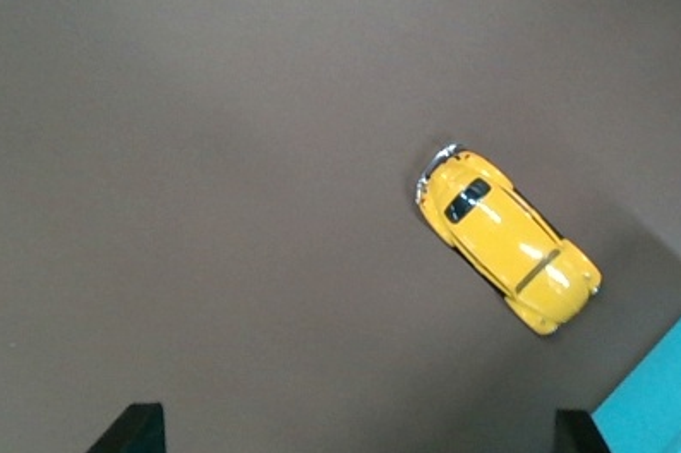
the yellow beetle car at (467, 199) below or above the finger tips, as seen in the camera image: above
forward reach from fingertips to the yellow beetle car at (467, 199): 7.0 inches
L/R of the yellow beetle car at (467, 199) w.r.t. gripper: right
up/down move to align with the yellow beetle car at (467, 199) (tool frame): up by 1.2 inches
